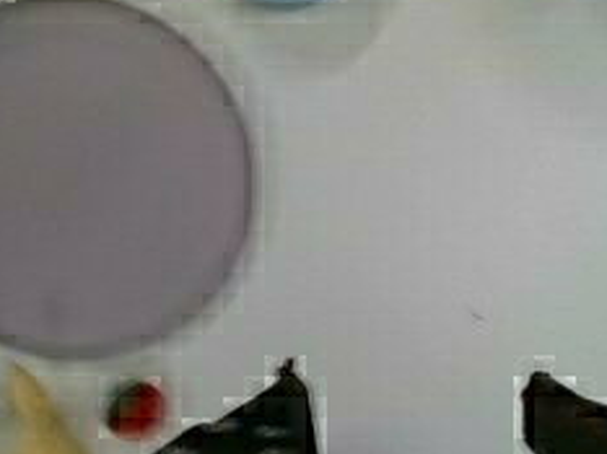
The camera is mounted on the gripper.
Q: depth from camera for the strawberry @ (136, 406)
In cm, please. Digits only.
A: 52.4
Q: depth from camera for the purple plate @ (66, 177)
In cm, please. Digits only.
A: 46.8
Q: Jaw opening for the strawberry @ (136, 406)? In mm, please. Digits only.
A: 37
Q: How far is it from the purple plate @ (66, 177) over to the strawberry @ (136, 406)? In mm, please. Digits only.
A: 157
